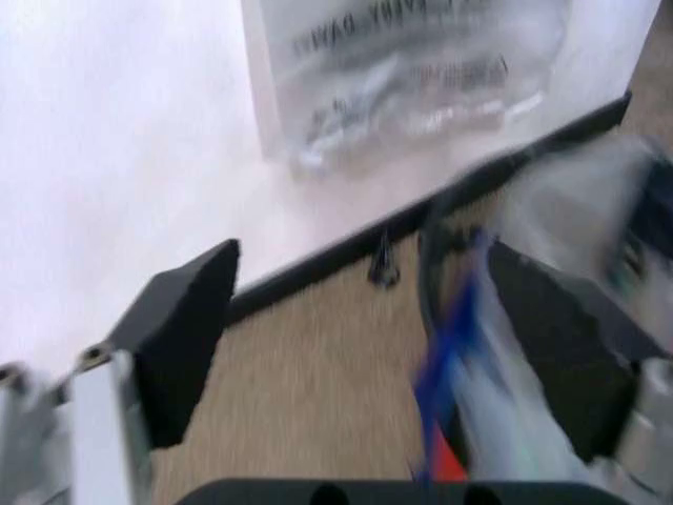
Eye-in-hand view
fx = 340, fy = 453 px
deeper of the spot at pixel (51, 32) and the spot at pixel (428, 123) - The spot at pixel (428, 123).
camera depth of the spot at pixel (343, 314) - 0.561 m.
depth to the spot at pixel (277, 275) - 0.557 m.
